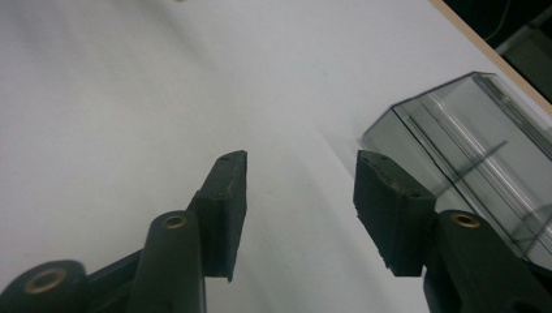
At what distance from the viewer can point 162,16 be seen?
0.710 feet

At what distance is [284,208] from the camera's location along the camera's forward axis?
0.556 feet

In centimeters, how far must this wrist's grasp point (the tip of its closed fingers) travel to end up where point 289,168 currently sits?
7.2

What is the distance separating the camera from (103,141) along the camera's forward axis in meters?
0.15

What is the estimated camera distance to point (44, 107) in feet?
0.51

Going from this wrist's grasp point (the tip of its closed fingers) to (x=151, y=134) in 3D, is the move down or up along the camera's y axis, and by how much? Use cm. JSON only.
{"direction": "up", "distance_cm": 1.9}

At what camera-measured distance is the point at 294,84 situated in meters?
0.23

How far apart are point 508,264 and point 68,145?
18.2cm

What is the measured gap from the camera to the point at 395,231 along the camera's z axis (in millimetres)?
74

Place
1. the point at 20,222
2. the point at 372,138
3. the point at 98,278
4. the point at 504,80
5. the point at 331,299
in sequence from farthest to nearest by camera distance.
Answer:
the point at 504,80 → the point at 372,138 → the point at 331,299 → the point at 20,222 → the point at 98,278

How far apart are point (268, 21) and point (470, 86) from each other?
18.5 cm

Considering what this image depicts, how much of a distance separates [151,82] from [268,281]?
0.14m

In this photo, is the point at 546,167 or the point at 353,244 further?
the point at 546,167

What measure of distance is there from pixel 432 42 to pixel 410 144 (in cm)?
23.3

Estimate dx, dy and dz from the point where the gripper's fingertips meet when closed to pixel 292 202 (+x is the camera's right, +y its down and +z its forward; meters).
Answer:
(0.001, 0.022, 0.060)

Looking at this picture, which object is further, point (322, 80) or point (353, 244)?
point (322, 80)

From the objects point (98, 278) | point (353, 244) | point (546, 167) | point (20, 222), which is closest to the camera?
point (98, 278)

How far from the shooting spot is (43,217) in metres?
0.13

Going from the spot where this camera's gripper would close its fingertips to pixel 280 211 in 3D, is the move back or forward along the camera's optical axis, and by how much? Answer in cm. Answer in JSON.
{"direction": "forward", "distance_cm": 5.5}

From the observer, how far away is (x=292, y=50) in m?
0.24

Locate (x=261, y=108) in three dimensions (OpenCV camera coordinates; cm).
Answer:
(-1.0, -3.3, 20.1)

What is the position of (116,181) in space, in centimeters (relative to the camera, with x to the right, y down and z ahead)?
(-8.3, 1.3, 14.7)

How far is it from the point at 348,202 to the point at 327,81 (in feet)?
0.35

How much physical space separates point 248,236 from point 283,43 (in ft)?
0.56

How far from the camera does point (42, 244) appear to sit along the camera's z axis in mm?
124

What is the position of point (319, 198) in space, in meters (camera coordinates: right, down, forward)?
(0.028, 0.027, 0.180)

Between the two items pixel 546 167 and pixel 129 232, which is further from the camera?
pixel 546 167
